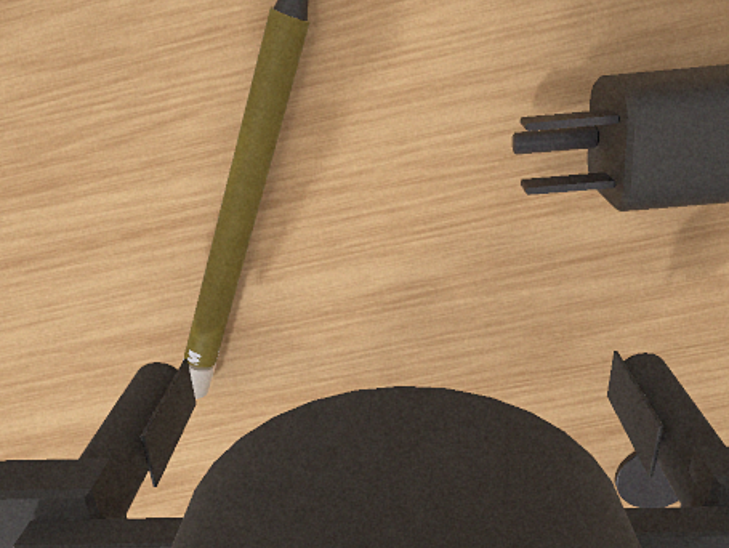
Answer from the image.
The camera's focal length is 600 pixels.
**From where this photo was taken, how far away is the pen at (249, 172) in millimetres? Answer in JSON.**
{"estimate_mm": 133}

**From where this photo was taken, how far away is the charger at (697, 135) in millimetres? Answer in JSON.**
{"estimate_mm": 106}

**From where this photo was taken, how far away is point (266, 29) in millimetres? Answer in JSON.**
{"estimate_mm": 122}

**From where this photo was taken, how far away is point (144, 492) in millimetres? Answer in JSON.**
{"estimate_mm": 185}

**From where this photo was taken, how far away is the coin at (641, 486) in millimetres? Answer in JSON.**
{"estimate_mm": 173}

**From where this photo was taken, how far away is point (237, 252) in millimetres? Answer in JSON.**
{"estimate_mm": 142}

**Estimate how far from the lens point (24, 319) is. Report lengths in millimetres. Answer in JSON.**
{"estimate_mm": 162}

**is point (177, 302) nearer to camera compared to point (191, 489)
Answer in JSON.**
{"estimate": true}

